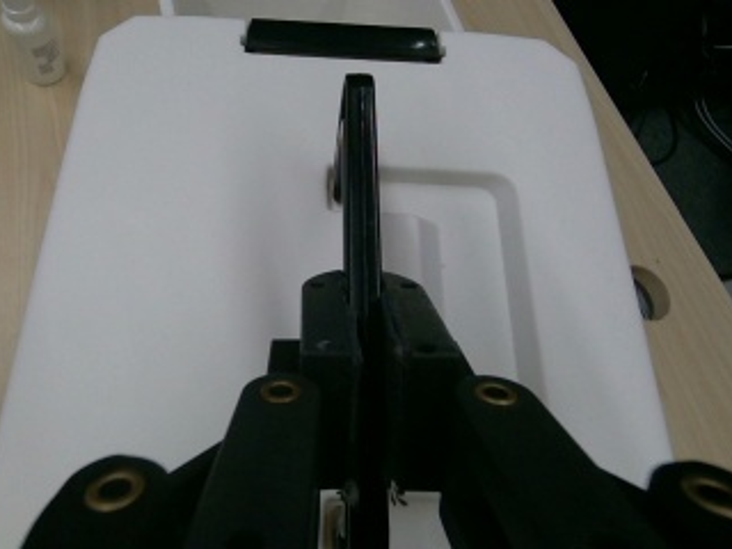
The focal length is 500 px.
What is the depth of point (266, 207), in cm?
15.3
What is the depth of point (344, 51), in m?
0.174
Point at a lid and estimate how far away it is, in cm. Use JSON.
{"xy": [191, 229], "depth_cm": 15.2}
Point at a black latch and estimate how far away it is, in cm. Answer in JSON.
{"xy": [344, 40], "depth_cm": 17.3}
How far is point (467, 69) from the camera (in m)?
0.173
